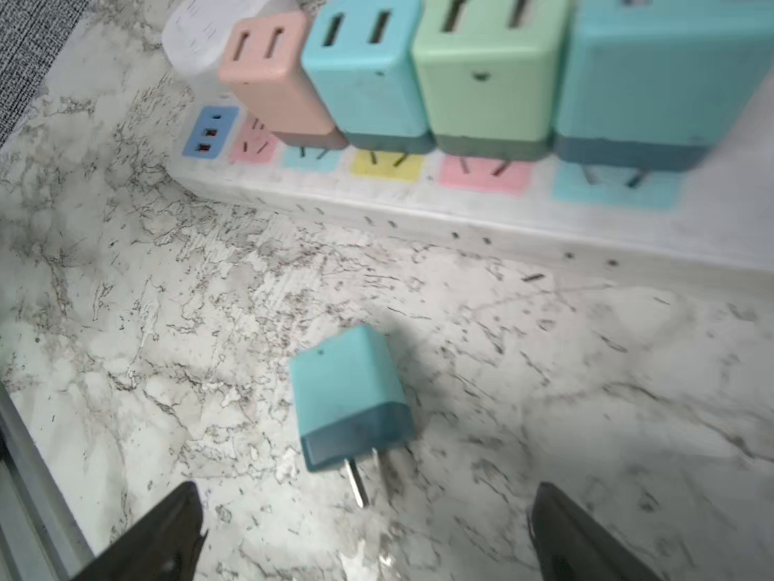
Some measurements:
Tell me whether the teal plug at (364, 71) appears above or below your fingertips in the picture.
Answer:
above
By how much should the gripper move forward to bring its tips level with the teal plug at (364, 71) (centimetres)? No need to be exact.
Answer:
approx. 7 cm
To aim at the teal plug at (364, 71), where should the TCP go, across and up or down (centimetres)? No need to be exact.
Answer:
0 cm to the left, then 10 cm up
